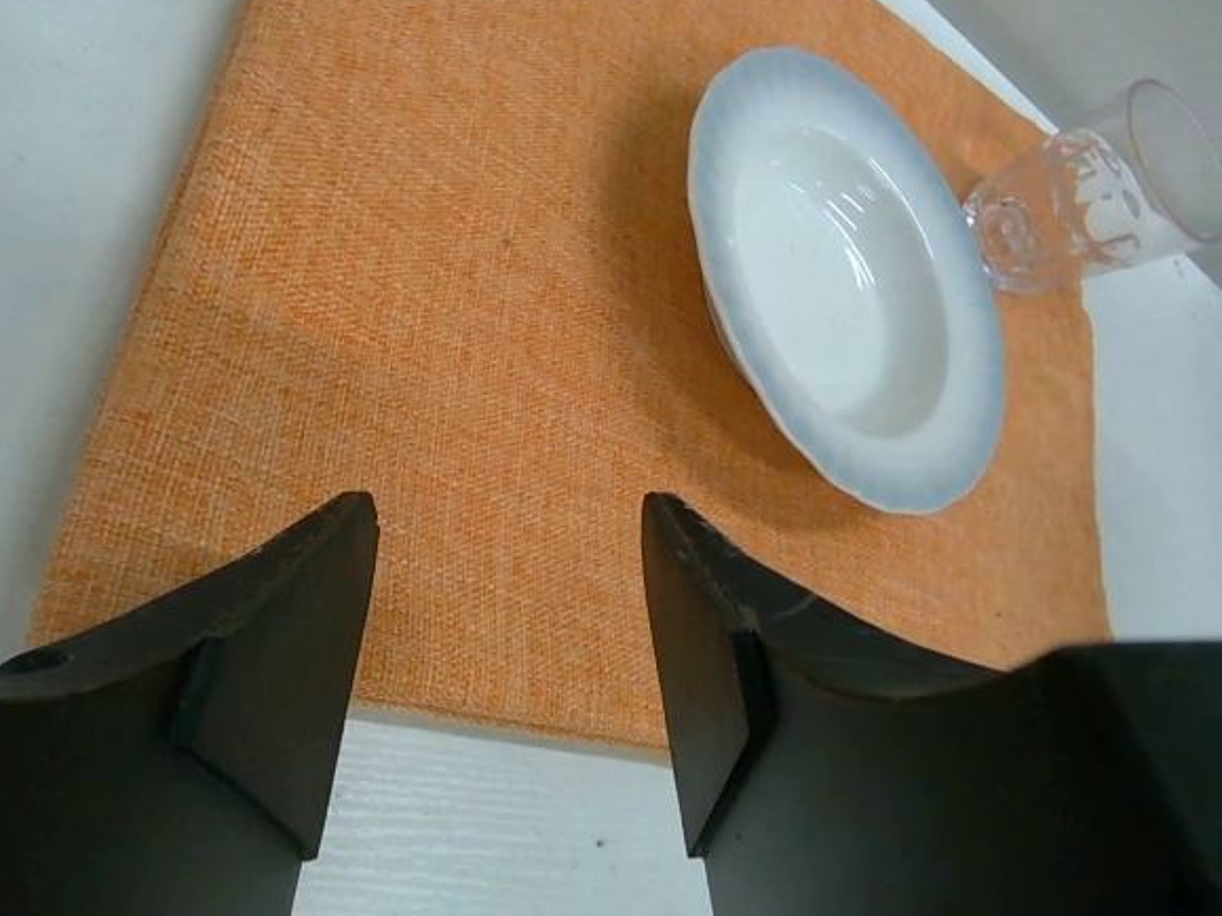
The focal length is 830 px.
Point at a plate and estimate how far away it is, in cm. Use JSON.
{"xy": [849, 292], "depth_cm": 34.5}
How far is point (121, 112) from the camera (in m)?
0.204
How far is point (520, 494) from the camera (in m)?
0.232
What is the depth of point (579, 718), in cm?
21.6
